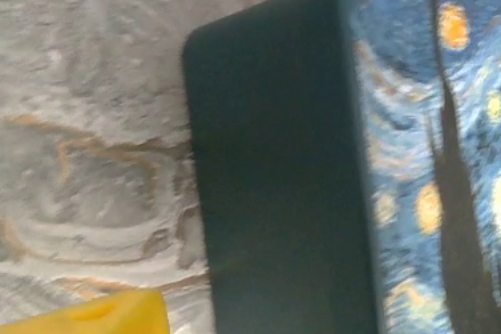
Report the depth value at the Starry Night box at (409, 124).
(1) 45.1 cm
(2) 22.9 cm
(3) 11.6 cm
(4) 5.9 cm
3
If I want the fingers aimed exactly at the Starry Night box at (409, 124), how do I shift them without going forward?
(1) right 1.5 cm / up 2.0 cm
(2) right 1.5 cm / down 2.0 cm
1
